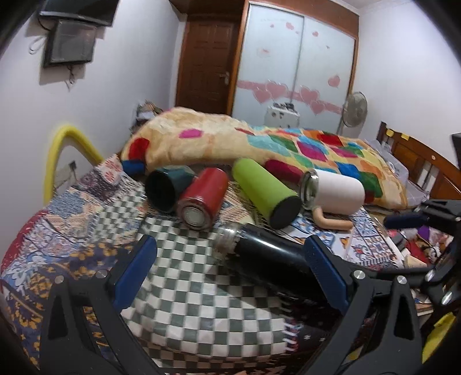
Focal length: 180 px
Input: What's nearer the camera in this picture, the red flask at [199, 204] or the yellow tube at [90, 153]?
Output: The red flask is closest.
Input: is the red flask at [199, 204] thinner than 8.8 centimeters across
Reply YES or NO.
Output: YES
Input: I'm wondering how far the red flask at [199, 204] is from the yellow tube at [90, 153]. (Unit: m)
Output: Close to 1.310 meters.
